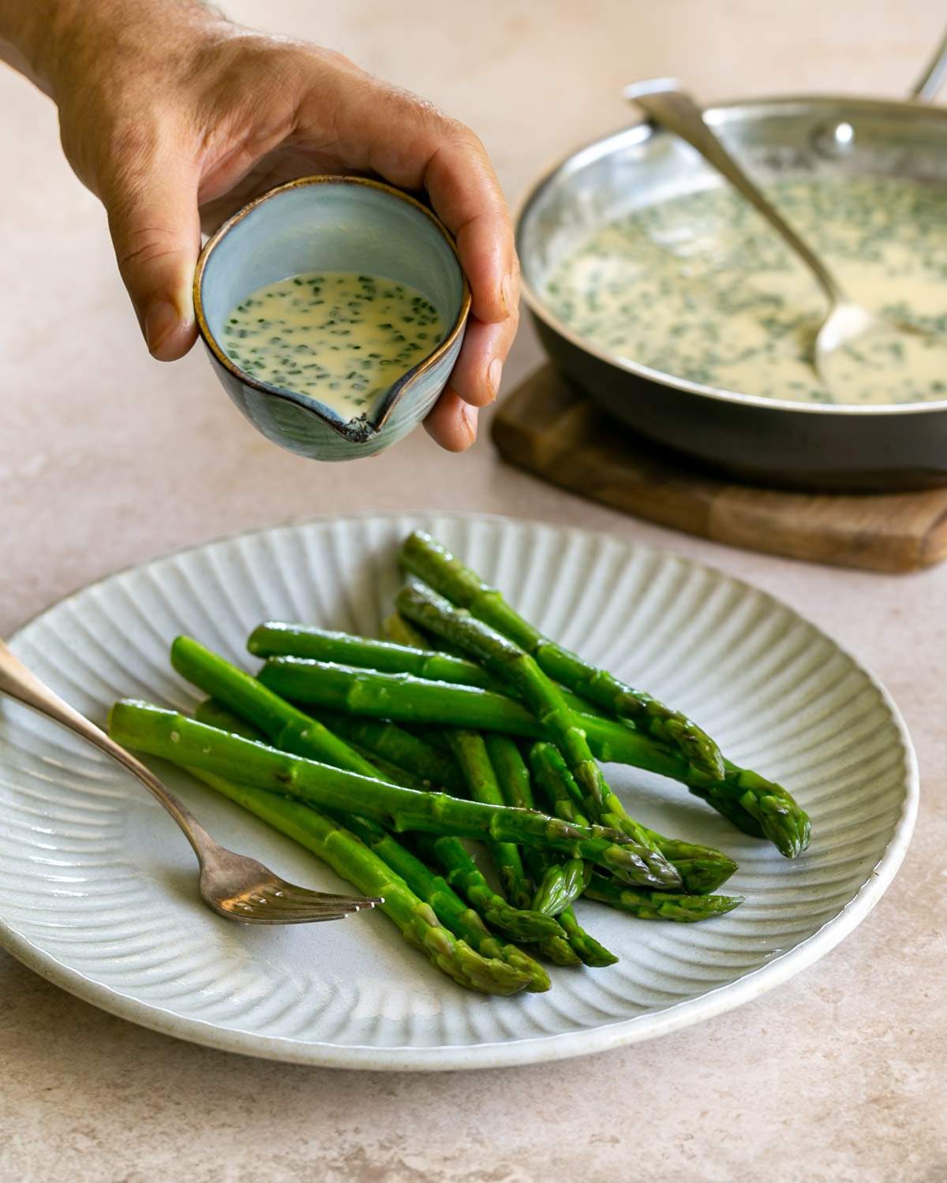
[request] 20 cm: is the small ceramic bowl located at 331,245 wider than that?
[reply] no
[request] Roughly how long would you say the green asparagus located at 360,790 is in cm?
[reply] About 15.0 cm, I think.
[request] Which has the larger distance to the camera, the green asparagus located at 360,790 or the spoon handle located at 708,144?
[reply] The spoon handle is further.
